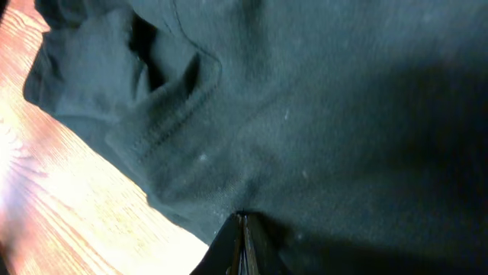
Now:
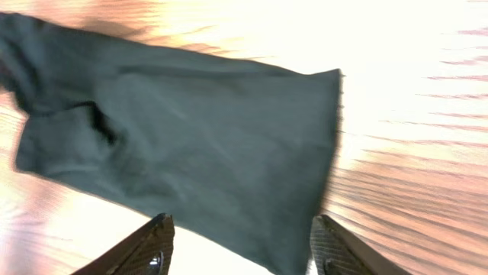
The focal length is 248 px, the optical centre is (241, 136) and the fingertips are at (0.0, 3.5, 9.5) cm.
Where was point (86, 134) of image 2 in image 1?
[119, 60]
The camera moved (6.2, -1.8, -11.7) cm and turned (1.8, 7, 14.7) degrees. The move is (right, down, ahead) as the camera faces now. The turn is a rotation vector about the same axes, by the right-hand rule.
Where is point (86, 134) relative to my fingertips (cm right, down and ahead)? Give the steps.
Same point in image 1: (119, 60)
Lens distortion: small
With the camera's turn undone = (119, 60) rotated by (-1.8, -7, -14.7) degrees = (64, 103)
Disparity in y = 103 - 134 = -31 px
Pixels from centre = 103 - 136 = -33 px
Depth = (focal length · move down - pixels from centre · move ahead) / disparity = (248 · (-1.8) - (-33) · (-11.7)) / (-31) = (-446.4 - 386.1) / (-31) = -832.5 / (-31) = 26.9 cm
Right of the camera ≈ -17.0 cm
Down from the camera ≈ -0.2 cm
Offset = (right, down, depth) - fingertips = (-17.0, -0.2, 26.9) - (0.0, 3.5, 9.5) = (-17.0, -3.7, 17.4) cm
If I closed now, would that point be between the fingertips? no
